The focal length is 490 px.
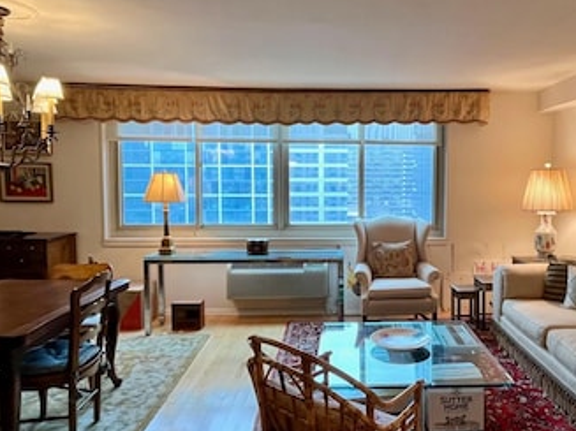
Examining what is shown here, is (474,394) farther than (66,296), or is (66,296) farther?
(66,296)

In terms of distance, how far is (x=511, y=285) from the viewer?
372 cm

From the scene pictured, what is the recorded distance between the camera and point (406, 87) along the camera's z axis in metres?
4.70

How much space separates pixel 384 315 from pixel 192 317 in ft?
5.98

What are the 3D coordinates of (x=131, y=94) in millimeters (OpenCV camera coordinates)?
(-1453, -1174, 5009)

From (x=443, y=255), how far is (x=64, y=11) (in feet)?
12.8

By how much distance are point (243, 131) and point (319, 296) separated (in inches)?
75.6

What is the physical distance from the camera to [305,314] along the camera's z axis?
5111mm

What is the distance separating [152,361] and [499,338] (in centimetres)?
277

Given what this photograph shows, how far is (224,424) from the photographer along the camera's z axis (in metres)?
2.96

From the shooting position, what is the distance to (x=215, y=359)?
400cm

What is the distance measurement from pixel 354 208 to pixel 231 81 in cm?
181

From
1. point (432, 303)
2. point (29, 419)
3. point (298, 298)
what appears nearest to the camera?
point (29, 419)

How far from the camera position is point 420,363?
2772mm

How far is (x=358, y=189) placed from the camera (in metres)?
5.26

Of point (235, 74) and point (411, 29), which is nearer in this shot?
point (411, 29)

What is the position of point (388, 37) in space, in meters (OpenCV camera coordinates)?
(0.66, -1.14, 3.08)

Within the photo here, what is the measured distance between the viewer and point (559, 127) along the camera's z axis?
4649 mm

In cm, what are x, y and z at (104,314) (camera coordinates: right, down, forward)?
(-109, 61, 325)

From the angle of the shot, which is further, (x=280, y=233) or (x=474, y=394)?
(x=280, y=233)

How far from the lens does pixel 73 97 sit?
16.5 feet

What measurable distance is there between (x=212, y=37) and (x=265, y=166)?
2212 mm

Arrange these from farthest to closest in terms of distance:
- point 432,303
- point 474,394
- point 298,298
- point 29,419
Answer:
point 298,298 > point 432,303 > point 29,419 > point 474,394
